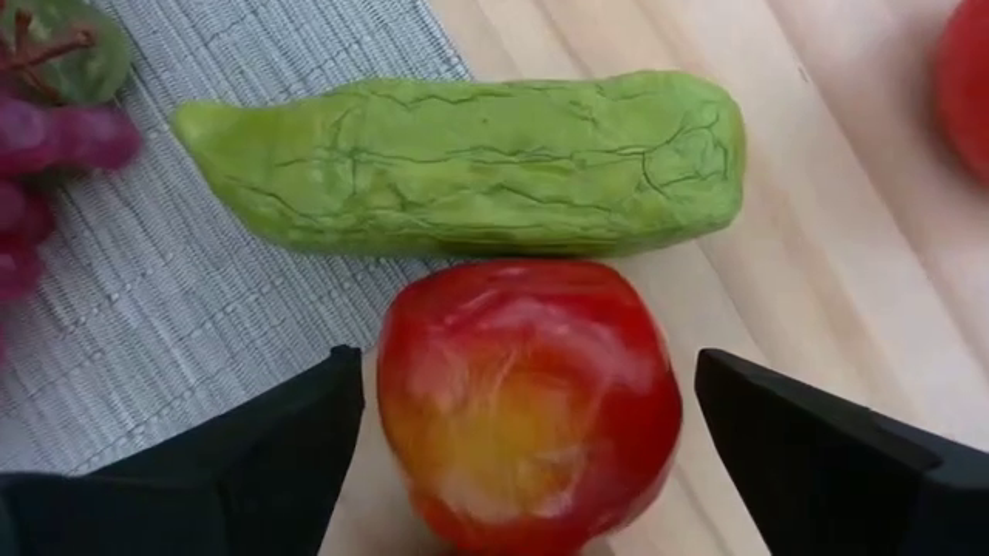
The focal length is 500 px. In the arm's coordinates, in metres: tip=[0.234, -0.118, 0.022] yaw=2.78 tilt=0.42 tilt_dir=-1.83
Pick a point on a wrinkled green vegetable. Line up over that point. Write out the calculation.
Wrinkled green vegetable: at (462, 162)
Going straight down, the gripper lands at: (539, 367)
Gap right in the image ≈ -0.016 m
Gap up in the image ≈ 0.042 m
Image right, in the arm's axes = (cos(yaw), sin(yaw)) = (cos(2.78), sin(2.78)) = (-0.935, 0.354)
Image up, in the arm's axes = (-sin(yaw), cos(yaw)) = (-0.354, -0.935)
Move = gap right * image right + gap up * image up = -0.016 * (-0.935, 0.354) + 0.042 * (-0.354, -0.935) = (0.000, -0.045) m
Goal = tip + move = (0.234, -0.118) + (0.000, -0.045) = (0.234, -0.163) m
Distance to move = sqrt(0.000^2 + (-0.045)^2) = 0.045 m
Already lined up (within 0.02 m)? 0.045 >= 0.02, so no
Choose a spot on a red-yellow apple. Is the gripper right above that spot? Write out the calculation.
Red-yellow apple: at (526, 403)
Going straight down, the gripper lands at: (539, 367)
Gap right in the image ≈ -0.003 m
Gap up in the image ≈ -0.004 m
Image right, in the arm's axes = (cos(yaw), sin(yaw)) = (cos(2.78), sin(2.78)) = (-0.935, 0.354)
Image up, in the arm's axes = (-sin(yaw), cos(yaw)) = (-0.354, -0.935)
Move = gap right * image right + gap up * image up = -0.003 * (-0.935, 0.354) + (-0.004) * (-0.354, -0.935) = (0.004, 0.003) m
Goal = tip + move = (0.234, -0.118) + (0.004, 0.003) = (0.238, -0.115) m
Distance to move = sqrt(0.004^2 + 0.003^2) = 0.005 m
Lined up (within 0.02 m)? 0.005 < 0.02, so yes
